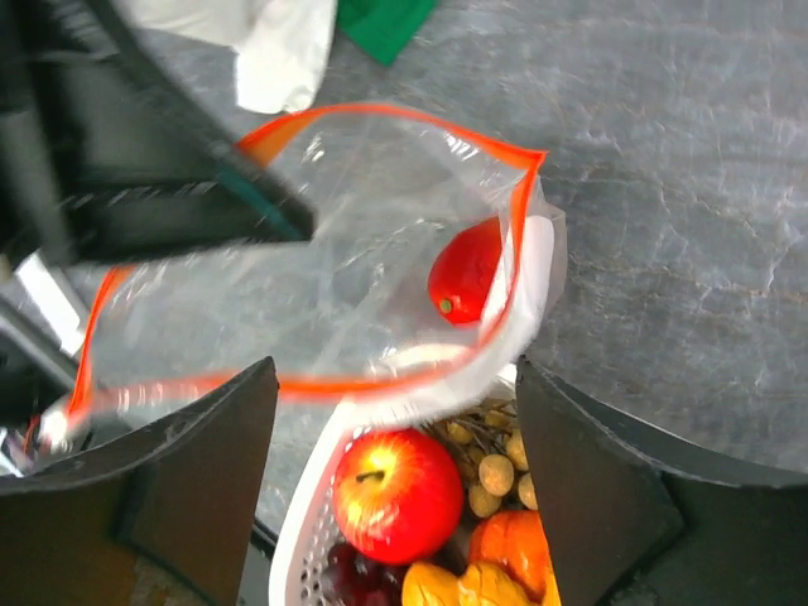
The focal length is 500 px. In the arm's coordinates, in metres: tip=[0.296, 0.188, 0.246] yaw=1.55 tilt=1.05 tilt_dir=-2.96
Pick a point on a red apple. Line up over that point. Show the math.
Red apple: pixel (397, 479)
Spot straight below the gripper: (504, 375)
Error right in the image ≈ -0.050 m
Error up in the image ≈ -0.059 m
Image right, in the arm's axes = (cos(yaw), sin(yaw)) = (cos(1.55), sin(1.55)) = (0.021, 1.000)
Image up, in the arm's axes = (-sin(yaw), cos(yaw)) = (-1.000, 0.021)
Move = error right * image right + error up * image up = -0.050 * (0.021, 1.000) + (-0.059) * (-1.000, 0.021) = (0.058, -0.051) m
Goal = tip + move = (0.296, 0.188) + (0.058, -0.051) = (0.354, 0.137) m
Distance to move = sqrt(0.058^2 + (-0.051)^2) = 0.077 m
Lined up before moving (within 0.02 m)? 0.077 >= 0.02, so no
